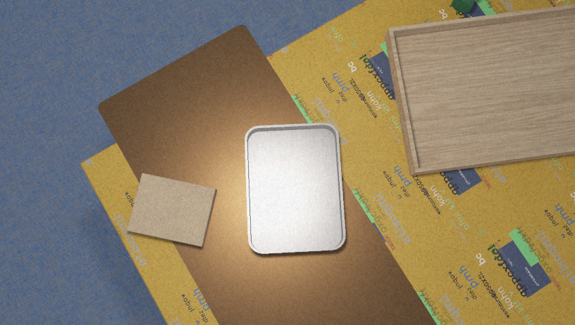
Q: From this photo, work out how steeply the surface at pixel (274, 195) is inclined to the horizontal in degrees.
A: 0
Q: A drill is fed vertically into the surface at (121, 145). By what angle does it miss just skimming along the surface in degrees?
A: 89
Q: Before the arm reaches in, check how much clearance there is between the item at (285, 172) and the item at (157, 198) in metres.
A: 0.044
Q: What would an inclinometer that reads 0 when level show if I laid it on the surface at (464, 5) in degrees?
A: 89
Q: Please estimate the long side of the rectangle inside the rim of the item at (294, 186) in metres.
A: 0.176
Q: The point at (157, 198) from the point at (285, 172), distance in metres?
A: 0.186
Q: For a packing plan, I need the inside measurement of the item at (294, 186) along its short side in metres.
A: 0.129
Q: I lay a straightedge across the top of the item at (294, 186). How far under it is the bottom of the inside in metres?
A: 0.022
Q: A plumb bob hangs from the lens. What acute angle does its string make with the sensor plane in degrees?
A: 79
